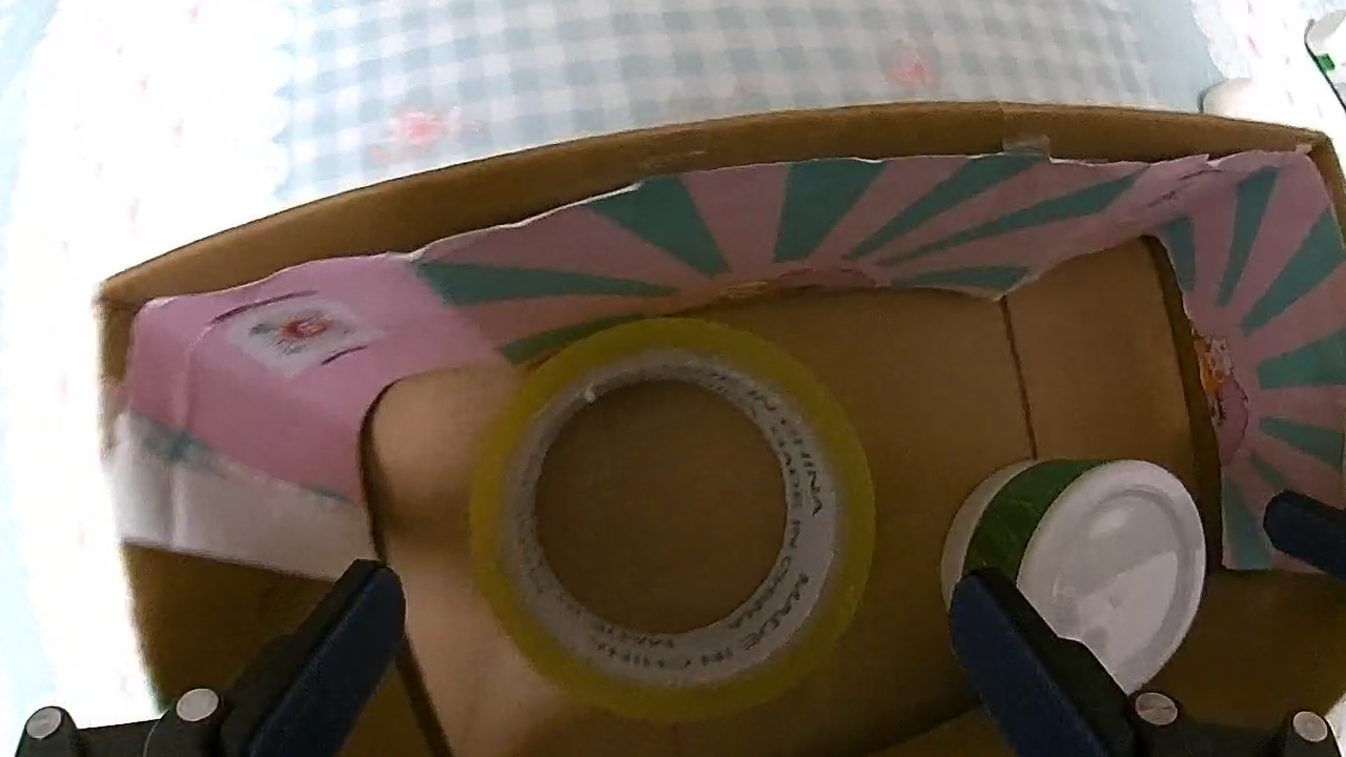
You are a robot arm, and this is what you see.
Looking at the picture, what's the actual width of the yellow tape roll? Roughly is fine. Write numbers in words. four inches
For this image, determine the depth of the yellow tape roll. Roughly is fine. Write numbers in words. six inches
